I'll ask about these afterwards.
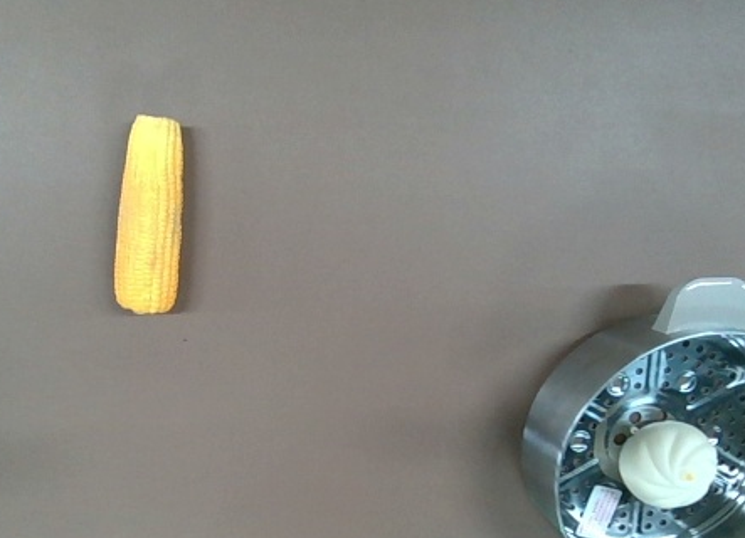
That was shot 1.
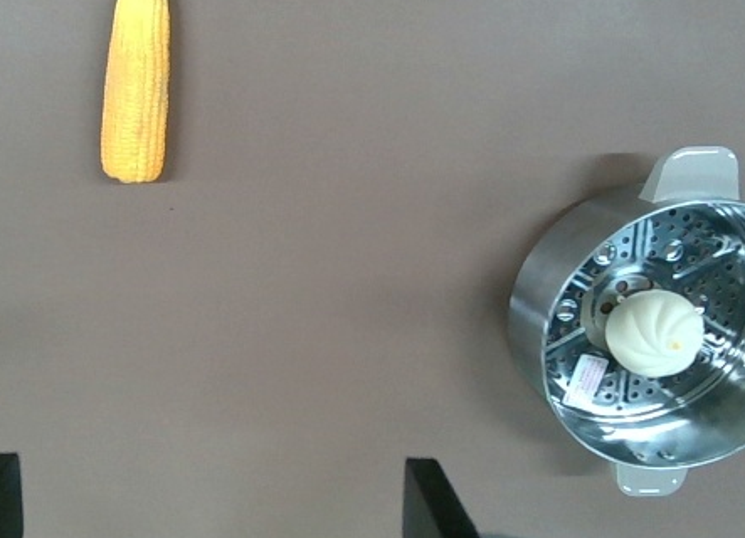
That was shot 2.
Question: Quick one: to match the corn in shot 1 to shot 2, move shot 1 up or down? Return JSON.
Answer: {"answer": "up"}

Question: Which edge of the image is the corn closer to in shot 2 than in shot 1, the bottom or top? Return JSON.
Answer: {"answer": "top"}

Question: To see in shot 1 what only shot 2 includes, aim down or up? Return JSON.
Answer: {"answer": "down"}

